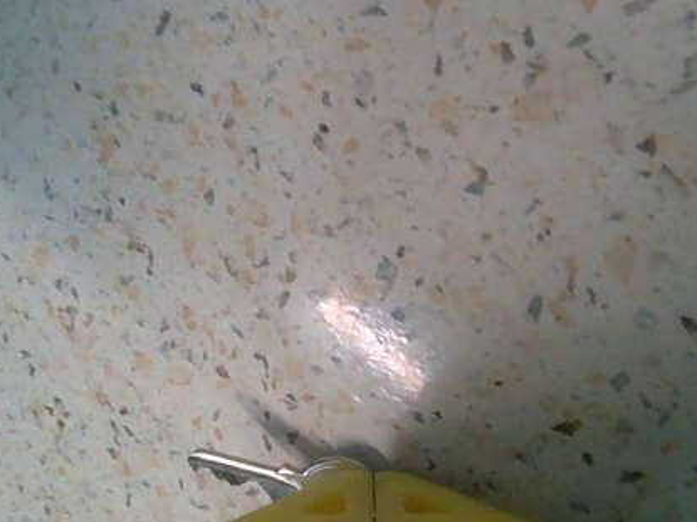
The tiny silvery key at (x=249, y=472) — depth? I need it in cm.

10.9 cm

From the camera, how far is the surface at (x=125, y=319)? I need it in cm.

12.0 cm

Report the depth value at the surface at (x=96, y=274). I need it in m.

0.122 m

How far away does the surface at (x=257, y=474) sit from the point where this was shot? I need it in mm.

108 mm

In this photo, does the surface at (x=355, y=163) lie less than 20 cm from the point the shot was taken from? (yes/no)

yes

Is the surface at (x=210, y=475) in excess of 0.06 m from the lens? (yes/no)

yes

